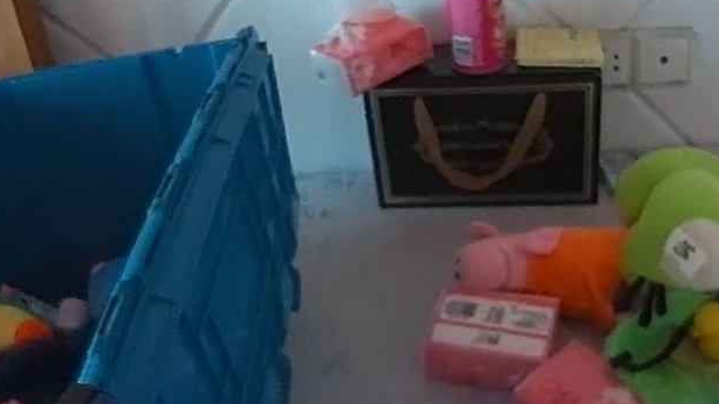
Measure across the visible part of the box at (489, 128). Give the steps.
Physical size ≈ 27.6 cm
Endpoints: (369, 125), (600, 131)
Apparent size = sqrt((600 - 369)^2 + (131 - 125)^2) = 231 px
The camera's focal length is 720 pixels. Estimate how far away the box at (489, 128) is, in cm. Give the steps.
Distance from the camera = focal length * physical size / apparent size = 720 * 27.6 / 231 = 86.0 cm
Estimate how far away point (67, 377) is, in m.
0.572
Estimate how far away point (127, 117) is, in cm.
69.7
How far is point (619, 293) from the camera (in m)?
0.670
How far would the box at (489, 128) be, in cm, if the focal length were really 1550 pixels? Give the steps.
Distance from the camera = focal length * physical size / apparent size = 1550 * 27.6 / 231 = 185.2 cm
